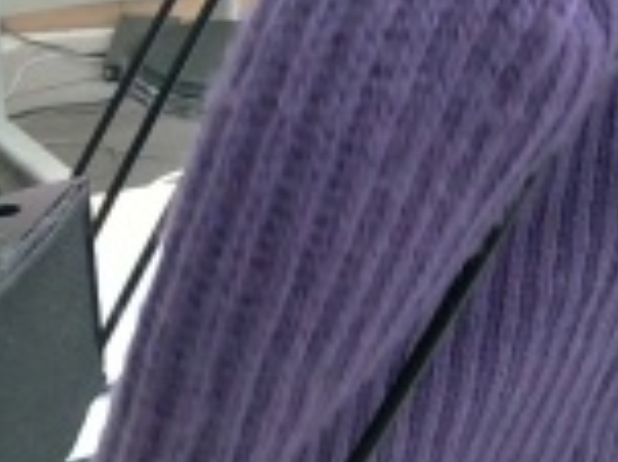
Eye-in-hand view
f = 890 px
Question: What's the straight distance from the spot at 484,210 over to the point at 42,455?
Answer: approx 6.9 centimetres

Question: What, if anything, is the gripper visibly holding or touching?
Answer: Nothing that can be seen

Question: Need depth of the point at 419,177 from the camera.
Answer: Approximately 11.5 centimetres.

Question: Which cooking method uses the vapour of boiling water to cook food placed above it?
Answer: Steaming

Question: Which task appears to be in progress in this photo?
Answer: No clear task is discernible

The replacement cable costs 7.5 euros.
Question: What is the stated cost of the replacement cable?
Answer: The replacement cable costs 7.5 euros.

Question: Verify: the point at 42,455 has smaller depth from the camera than the spot at 484,210.
Answer: Yes.

Question: Work out how far the point at 296,431 is from the camera's viewpoint.
Answer: Maybe 13.1 centimetres.

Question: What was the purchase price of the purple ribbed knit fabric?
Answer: The price of the fabric cannot be determined from the photo.

